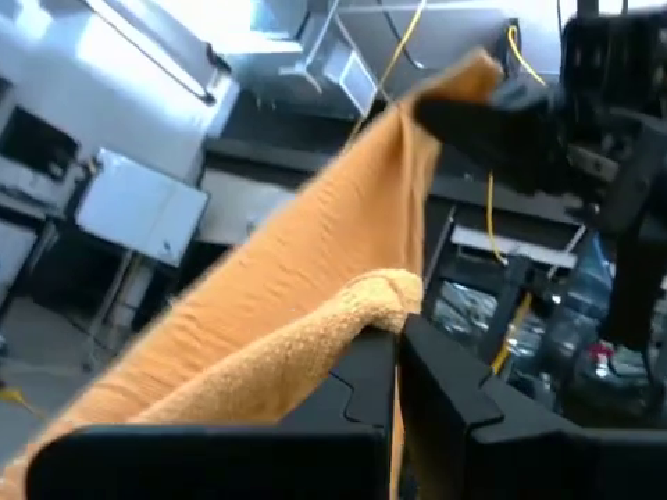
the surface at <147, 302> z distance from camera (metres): 4.86
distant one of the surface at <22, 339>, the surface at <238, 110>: surface at <238, 110>
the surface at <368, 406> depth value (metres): 0.06
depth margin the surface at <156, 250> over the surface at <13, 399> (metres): 1.67
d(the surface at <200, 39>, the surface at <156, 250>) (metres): 1.93
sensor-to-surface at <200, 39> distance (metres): 3.79
